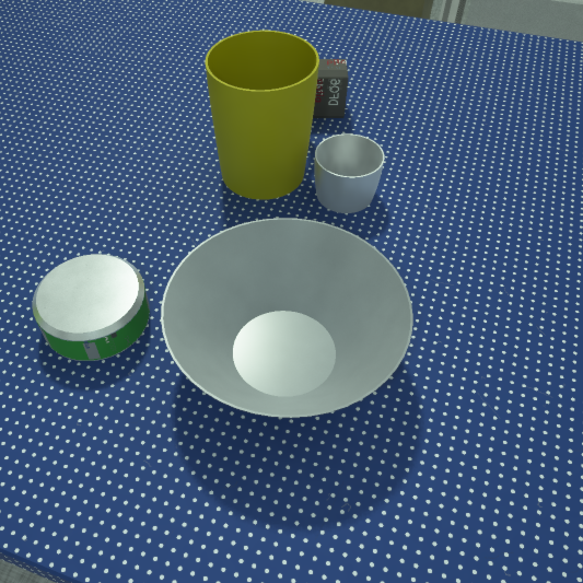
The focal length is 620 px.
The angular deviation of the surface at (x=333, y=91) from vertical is 0°.
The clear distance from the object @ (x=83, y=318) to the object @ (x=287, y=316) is 3.6 centimetres.
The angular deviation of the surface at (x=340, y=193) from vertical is 4°.
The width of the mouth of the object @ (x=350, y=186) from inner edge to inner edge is 5.8 centimetres.
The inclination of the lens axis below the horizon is 51°.
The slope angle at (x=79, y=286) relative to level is 0°.
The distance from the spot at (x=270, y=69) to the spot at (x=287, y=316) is 23.7 centimetres.
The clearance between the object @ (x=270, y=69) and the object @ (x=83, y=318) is 13.8 centimetres.
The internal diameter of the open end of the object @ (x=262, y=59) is 9.0 centimetres.
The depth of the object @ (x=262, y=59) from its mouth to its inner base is 11.3 centimetres.
